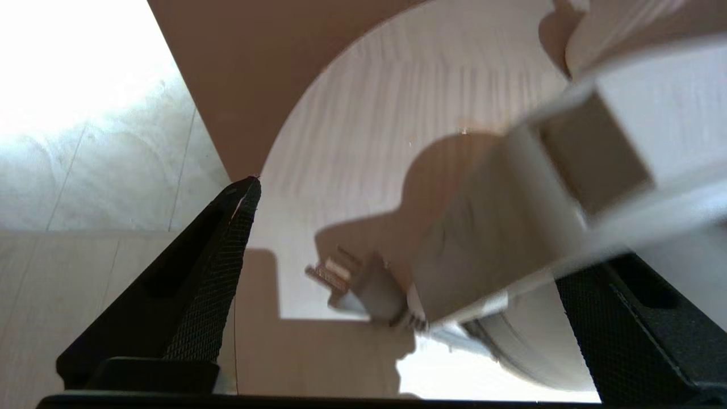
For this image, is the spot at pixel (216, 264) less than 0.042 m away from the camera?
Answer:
no
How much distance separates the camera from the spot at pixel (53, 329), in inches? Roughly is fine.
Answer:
approx. 37 in
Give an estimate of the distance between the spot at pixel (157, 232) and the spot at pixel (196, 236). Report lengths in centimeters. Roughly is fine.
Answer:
approx. 110 cm
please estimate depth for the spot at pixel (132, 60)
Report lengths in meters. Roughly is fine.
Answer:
approx. 1.31 m
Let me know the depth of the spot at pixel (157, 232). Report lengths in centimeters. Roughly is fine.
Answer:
approx. 106 cm
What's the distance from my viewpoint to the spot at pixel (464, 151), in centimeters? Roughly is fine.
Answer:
approx. 29 cm
